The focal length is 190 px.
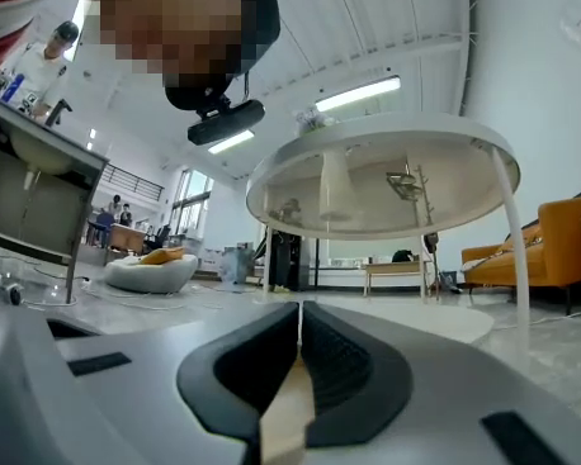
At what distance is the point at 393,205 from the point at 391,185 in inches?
4.11

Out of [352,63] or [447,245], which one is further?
[447,245]

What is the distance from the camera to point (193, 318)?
1.00m

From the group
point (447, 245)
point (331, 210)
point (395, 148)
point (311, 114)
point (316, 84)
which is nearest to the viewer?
point (395, 148)

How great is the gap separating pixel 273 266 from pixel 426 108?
354.2 centimetres

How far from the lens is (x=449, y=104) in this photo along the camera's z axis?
203.5 centimetres

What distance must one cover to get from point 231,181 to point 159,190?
4.82 m

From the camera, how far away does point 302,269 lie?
3.22 meters

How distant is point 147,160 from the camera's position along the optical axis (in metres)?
7.03

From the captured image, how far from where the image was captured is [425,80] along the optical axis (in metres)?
1.78

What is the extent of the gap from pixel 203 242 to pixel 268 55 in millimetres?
4412

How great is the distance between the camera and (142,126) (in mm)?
3105

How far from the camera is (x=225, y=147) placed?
3289 millimetres

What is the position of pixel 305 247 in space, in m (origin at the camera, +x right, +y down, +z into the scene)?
(0.248, 0.263, 3.284)

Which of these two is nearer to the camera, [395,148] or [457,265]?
[395,148]

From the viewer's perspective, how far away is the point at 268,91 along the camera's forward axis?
7.892 ft

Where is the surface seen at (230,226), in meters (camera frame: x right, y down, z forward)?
(-1.615, -0.154, 5.065)

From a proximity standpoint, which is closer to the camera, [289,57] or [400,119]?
[400,119]

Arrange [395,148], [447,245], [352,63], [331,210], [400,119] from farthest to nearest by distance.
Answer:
[447,245] → [352,63] → [331,210] → [395,148] → [400,119]

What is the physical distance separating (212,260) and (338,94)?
412.2cm

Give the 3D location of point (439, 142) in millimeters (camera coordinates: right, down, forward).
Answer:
(170, -100, 167)

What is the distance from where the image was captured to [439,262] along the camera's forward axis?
252.1 centimetres

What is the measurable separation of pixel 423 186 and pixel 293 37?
2525 millimetres
